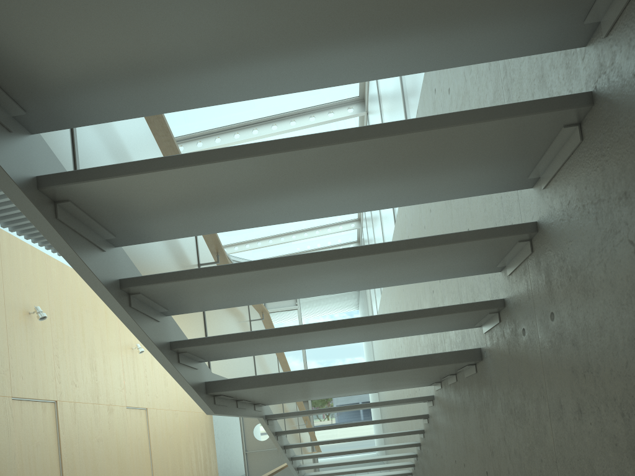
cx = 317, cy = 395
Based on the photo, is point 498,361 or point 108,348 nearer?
point 498,361

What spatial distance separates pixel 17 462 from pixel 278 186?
592 centimetres

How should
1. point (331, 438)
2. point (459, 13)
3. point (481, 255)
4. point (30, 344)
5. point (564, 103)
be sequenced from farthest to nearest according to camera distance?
point (331, 438) → point (30, 344) → point (481, 255) → point (564, 103) → point (459, 13)

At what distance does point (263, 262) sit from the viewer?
75.1 inches

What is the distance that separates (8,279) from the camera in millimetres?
6434

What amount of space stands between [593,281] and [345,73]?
88 centimetres

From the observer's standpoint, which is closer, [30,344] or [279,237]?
[30,344]

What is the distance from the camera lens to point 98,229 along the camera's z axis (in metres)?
1.76

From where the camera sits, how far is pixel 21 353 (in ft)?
21.3

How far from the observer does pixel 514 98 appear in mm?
1913

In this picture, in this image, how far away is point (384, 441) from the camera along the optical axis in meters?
14.5

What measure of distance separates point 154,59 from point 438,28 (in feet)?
2.21

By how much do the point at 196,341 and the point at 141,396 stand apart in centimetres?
812

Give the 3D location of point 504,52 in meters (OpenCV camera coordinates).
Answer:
(0.48, -0.89, 1.36)

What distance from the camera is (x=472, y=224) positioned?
8.80 ft

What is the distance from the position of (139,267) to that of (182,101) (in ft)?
3.06

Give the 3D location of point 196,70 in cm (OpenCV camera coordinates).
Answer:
(-30, -80, 129)

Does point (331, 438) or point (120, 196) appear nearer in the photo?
point (120, 196)

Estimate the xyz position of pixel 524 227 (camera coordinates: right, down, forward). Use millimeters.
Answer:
(726, -588, 1845)

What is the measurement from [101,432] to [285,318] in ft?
25.0

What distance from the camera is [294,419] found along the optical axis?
716 cm

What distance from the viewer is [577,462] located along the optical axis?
175cm

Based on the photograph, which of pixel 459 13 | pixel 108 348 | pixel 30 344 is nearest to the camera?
pixel 459 13
